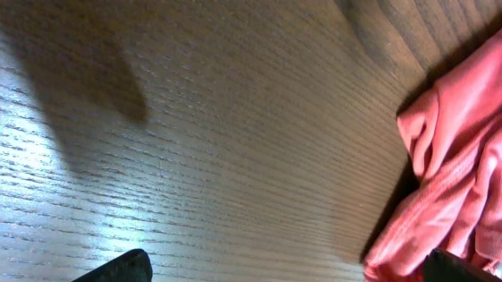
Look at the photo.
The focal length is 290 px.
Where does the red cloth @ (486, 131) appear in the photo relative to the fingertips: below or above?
above
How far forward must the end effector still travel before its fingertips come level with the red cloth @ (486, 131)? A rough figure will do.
~0.12m
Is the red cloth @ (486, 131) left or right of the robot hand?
right
